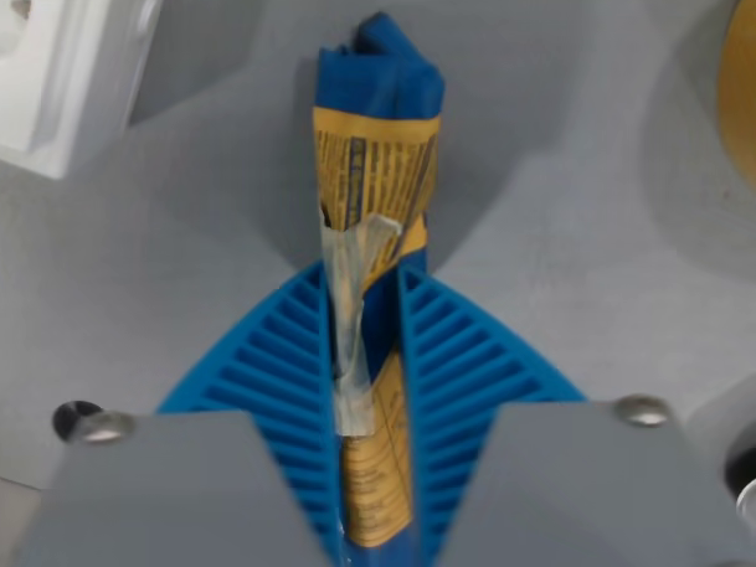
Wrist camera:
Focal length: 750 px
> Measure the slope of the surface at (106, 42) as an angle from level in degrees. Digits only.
86
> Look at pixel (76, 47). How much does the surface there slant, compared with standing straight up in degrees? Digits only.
49
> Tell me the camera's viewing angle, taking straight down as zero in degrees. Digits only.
27
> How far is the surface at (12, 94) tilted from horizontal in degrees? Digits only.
7
